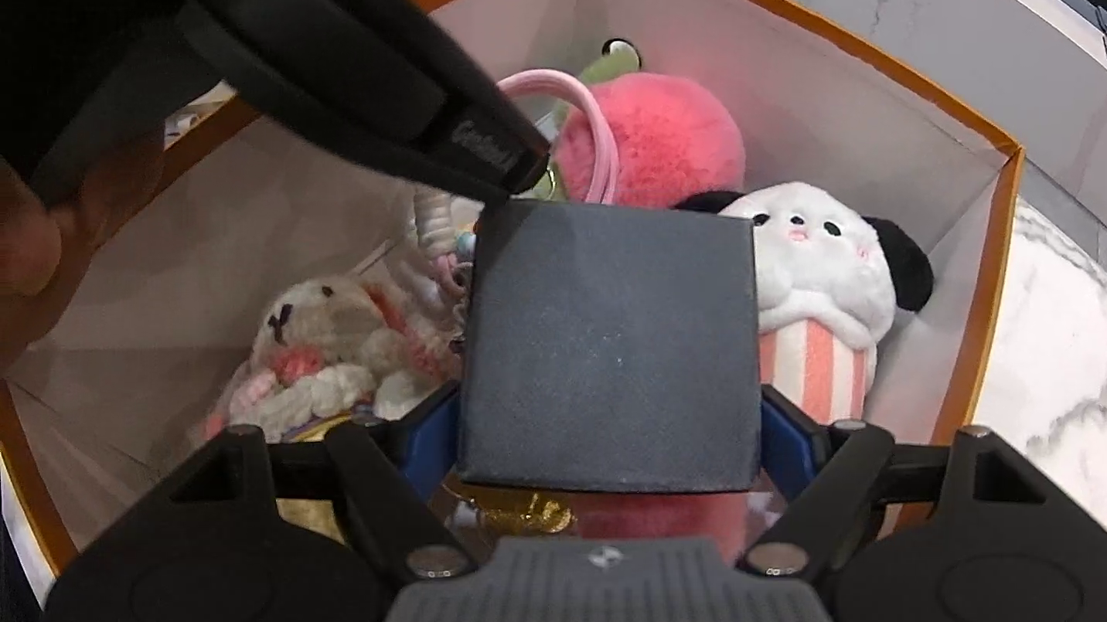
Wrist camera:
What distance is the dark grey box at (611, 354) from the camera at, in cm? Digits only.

12.4

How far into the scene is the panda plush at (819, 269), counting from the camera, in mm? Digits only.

193

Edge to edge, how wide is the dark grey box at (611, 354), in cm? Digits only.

6.5

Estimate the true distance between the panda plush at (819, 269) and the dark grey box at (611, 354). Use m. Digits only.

0.102

